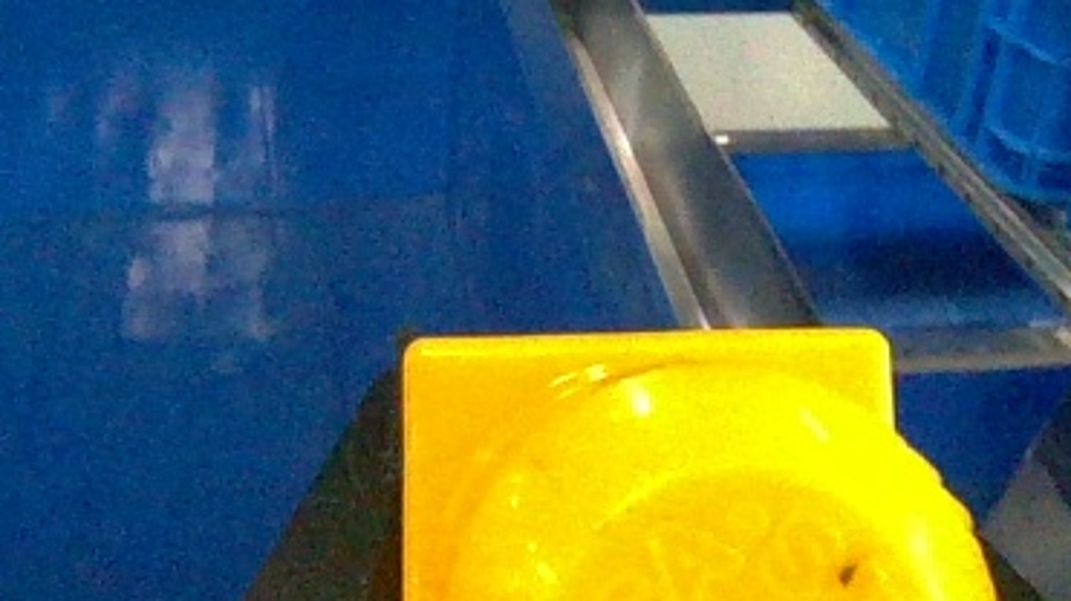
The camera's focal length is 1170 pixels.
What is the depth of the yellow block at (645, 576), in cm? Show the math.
Actual size ≈ 3.3 cm
Edge pixels: (405, 576), (991, 576)
Size in pixels = 991 - 405 = 586 px
Depth = focal length · actual size / size in pixels = 1170 · 3.3 / 586 = 6.6 cm
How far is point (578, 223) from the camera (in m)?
0.32
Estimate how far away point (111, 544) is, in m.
0.43
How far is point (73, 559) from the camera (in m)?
0.42
